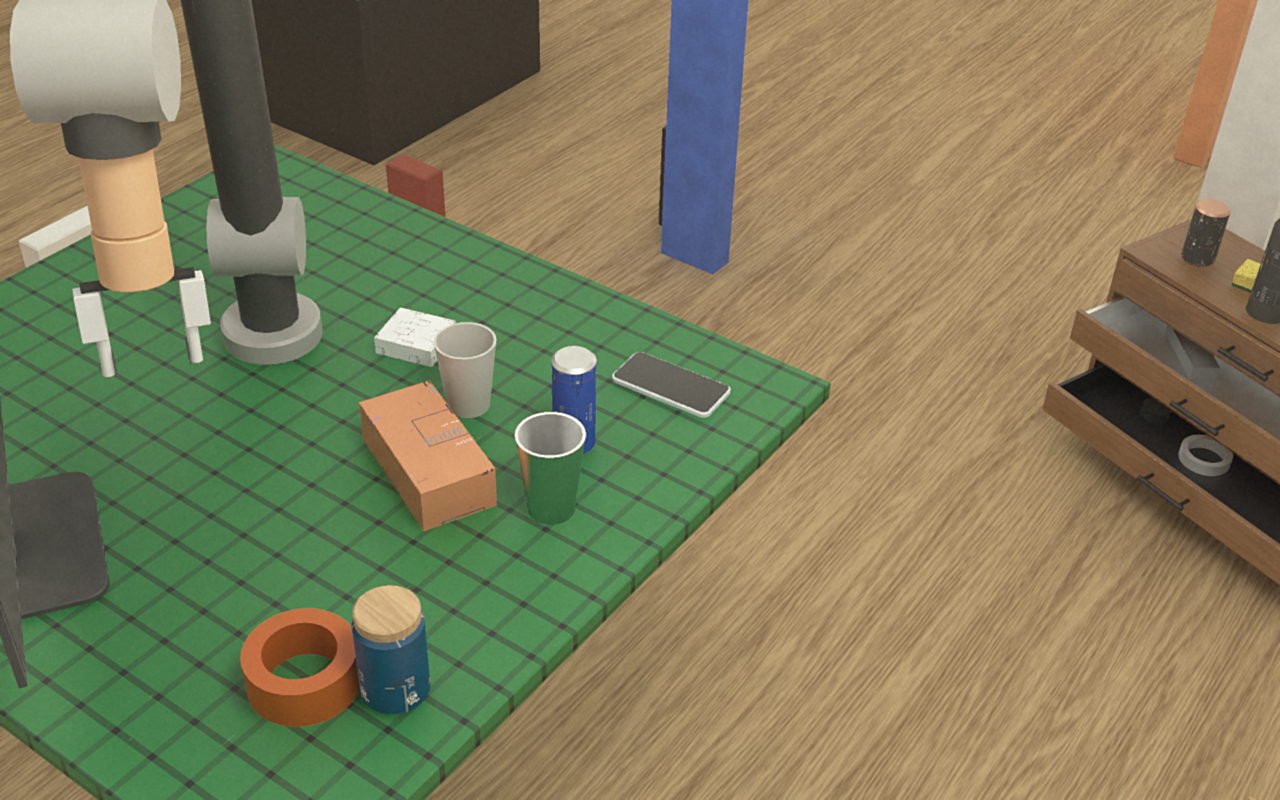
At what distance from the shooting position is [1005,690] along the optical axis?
2.673 m

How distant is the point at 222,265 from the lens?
1.864 m

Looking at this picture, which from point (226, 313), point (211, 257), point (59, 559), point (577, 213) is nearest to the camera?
point (59, 559)

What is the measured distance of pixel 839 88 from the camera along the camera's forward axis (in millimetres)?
4504

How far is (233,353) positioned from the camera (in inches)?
76.79

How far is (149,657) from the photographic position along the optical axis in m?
1.554

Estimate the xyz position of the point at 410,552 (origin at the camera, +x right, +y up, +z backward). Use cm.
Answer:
(-25.9, -17.2, -168.5)

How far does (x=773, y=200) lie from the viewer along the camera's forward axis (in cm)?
398.2

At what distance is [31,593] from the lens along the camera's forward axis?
1607 millimetres

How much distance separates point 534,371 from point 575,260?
1804mm

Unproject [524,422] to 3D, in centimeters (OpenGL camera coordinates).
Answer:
(-13.1, -2.6, -169.3)

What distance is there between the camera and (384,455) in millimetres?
1767

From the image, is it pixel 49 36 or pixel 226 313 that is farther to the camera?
pixel 226 313

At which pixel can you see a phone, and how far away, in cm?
(671, 384), 192.6 cm

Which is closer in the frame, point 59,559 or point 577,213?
point 59,559

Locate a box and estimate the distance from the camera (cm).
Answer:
(410, 336), 196.1 cm

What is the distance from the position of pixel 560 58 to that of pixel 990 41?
1386 mm

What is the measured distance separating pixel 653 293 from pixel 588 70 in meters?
1.207

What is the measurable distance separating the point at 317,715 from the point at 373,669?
83mm
